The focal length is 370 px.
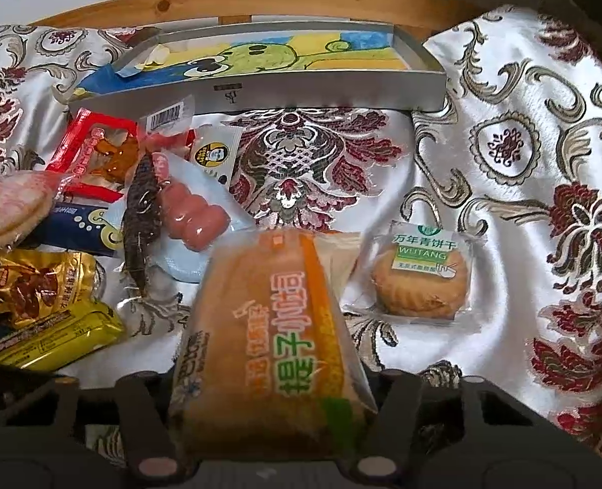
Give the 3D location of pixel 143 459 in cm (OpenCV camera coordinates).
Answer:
(-2.6, 3.7, 5.2)

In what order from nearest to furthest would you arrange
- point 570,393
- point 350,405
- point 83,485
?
point 83,485, point 350,405, point 570,393

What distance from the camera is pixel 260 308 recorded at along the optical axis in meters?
0.10

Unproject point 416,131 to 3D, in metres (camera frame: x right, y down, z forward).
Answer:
(0.089, -0.087, 0.269)

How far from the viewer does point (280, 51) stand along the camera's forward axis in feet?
1.45

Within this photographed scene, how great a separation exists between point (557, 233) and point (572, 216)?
0.050ft

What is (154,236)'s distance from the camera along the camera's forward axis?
0.20 meters

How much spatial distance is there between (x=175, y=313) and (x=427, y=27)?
19.88 inches

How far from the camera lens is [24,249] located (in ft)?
0.66

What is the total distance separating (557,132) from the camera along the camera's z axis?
0.708 ft

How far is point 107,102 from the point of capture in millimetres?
289

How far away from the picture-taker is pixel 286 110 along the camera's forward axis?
0.30m

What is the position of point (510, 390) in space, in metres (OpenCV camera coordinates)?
(0.089, 0.059, 0.129)

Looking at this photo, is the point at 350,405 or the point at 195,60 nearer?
the point at 350,405

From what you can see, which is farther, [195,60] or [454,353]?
[195,60]

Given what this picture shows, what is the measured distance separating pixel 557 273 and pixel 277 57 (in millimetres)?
389

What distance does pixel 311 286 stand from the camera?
11.1cm

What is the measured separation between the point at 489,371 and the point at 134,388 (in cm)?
13.7

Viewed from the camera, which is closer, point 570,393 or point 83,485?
point 83,485

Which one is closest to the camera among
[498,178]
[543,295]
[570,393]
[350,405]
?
[350,405]

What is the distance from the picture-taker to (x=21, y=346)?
14.2cm

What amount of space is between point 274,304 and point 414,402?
0.05 m

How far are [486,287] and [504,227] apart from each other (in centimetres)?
5.2
